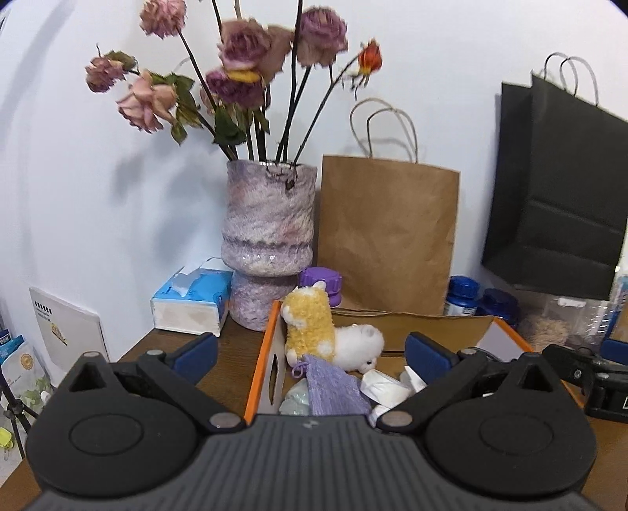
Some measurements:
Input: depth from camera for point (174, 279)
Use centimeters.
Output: 36.0 centimeters
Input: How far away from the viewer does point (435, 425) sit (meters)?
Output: 0.054 meters
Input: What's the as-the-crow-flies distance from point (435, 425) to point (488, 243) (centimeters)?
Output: 46.5 centimeters
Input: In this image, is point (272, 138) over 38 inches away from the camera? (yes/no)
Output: no
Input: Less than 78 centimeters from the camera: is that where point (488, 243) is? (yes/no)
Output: yes
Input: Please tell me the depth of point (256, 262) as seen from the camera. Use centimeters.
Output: 36.6 centimeters
